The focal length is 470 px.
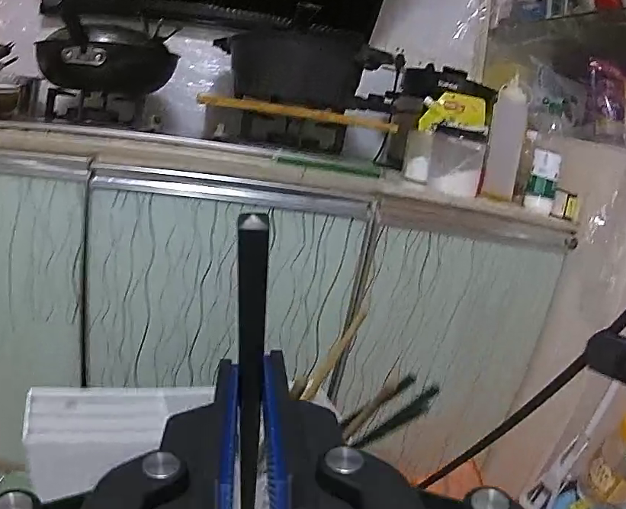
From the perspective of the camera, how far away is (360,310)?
0.783 metres

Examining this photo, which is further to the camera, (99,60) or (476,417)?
(476,417)

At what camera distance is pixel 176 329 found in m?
0.752

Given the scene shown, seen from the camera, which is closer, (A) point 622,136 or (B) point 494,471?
(A) point 622,136

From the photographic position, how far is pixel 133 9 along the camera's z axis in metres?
1.045

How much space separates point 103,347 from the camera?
73.7 cm

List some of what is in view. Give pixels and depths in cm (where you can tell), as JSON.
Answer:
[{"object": "wok", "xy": [104, 58], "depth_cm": 75.9}, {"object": "black chopstick", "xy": [252, 287]}, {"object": "white utensil holder", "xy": [92, 428], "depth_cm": 27.8}]

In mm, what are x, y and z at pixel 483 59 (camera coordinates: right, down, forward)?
(530, -577, 1265)

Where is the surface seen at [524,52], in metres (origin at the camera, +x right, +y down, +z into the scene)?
(0.590, -0.537, 1.096)

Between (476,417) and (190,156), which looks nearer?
(190,156)

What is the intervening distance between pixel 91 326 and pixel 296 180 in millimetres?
418

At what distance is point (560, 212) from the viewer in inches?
33.67

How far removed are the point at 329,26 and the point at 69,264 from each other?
882 mm

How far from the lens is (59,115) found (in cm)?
89.1

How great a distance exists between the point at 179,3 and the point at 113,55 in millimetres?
401

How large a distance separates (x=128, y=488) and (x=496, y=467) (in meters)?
1.102

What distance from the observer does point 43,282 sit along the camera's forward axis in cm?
68.0

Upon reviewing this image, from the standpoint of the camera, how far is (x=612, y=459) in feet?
2.451
